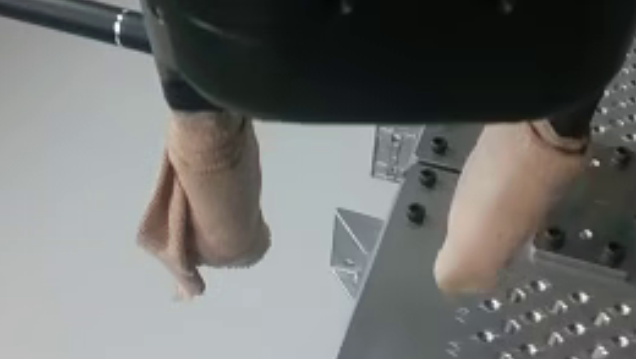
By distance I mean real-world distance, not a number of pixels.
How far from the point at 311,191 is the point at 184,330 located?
14.28 inches

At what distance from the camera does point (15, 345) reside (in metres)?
1.12

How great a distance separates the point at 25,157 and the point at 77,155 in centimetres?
9.5

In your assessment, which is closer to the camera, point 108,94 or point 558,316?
point 558,316

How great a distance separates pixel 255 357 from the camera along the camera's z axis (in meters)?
1.11

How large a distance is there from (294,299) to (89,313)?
322mm

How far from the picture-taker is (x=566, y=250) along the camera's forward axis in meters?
0.39

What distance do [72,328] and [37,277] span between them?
126 millimetres

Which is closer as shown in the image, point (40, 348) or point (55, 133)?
point (40, 348)

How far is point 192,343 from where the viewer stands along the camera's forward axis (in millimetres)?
1126

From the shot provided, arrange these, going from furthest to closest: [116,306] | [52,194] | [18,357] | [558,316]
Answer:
[52,194] > [116,306] > [18,357] > [558,316]

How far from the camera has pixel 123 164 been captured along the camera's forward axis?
1410 mm

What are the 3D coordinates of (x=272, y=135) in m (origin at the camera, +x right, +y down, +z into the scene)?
(-0.090, -0.088, 1.479)

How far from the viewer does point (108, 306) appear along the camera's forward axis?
3.845 ft

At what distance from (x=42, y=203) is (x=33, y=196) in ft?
0.10

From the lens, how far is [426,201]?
415 millimetres

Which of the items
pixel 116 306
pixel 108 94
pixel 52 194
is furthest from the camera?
pixel 108 94

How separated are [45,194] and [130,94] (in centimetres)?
32.2

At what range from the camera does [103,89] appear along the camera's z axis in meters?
1.59

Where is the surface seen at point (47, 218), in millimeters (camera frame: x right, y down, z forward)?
(-474, 69, 1305)

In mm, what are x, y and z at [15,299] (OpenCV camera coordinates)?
(-479, 190, 1180)

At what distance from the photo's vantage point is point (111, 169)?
4.600ft

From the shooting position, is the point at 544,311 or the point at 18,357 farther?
the point at 18,357
